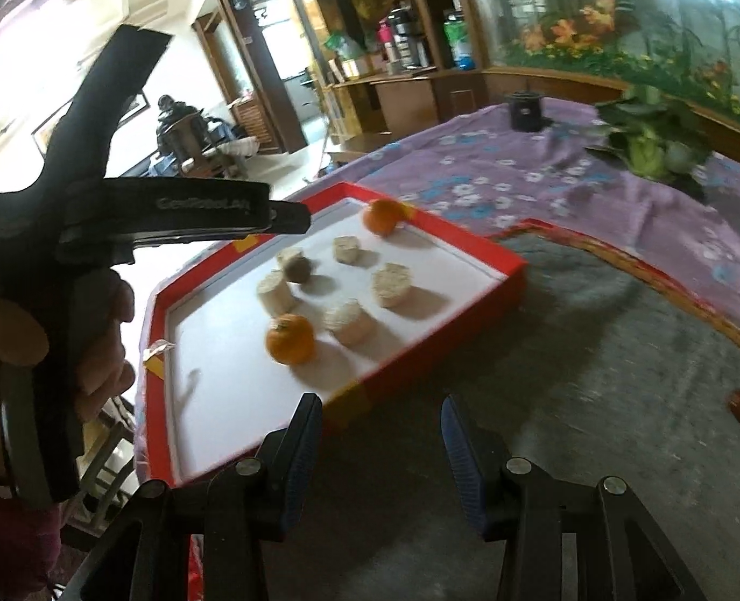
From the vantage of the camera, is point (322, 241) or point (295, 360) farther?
point (322, 241)

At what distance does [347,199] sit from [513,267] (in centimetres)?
24.3

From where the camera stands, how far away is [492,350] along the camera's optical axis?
0.615ft

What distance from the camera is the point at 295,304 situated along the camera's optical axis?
0.852ft

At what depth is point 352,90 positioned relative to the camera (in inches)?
73.35

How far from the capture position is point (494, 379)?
0.174 meters

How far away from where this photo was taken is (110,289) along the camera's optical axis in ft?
0.372

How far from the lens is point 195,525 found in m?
0.059

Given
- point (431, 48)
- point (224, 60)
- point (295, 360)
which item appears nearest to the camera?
point (295, 360)

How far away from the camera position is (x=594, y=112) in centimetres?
45.5

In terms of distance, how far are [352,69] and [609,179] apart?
74.96 inches

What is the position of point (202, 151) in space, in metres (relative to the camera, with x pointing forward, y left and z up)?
(2.616, 1.573, 1.422)

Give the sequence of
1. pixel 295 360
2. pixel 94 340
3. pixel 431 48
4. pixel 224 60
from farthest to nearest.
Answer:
pixel 224 60
pixel 431 48
pixel 295 360
pixel 94 340

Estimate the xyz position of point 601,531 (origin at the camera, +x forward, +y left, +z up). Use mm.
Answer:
(47, -52, -51)

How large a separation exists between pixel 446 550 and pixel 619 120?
43.7 cm

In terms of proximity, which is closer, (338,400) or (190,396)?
(338,400)

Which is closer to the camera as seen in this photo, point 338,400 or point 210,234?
point 210,234

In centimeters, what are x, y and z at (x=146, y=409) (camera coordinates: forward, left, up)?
(18.6, 15.9, -7.4)

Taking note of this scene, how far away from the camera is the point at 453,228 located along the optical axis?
242 mm

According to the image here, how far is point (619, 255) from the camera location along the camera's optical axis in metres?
0.199

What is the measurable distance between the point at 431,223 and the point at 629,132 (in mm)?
281

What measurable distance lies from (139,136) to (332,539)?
16.535 ft

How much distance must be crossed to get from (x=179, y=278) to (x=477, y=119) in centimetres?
52.7
